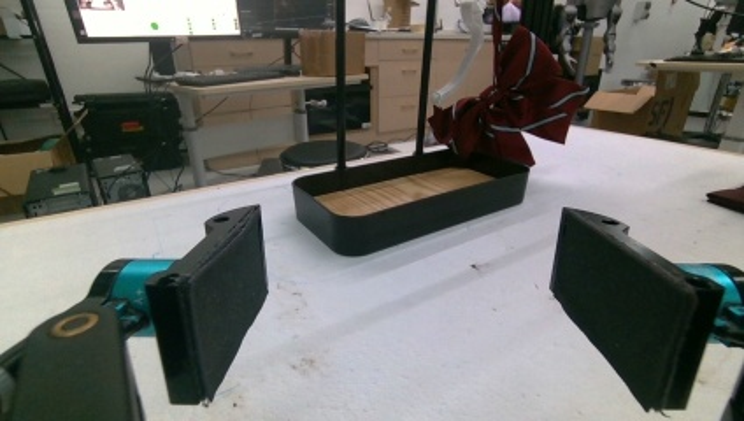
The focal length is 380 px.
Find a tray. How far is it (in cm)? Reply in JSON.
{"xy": [409, 185], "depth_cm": 36.6}
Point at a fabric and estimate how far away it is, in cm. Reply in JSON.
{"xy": [530, 100], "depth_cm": 37.7}
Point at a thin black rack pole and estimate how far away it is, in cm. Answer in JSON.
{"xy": [422, 118], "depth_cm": 37.4}
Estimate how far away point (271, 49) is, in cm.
237.8
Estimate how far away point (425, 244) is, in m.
0.278
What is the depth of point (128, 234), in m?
0.296
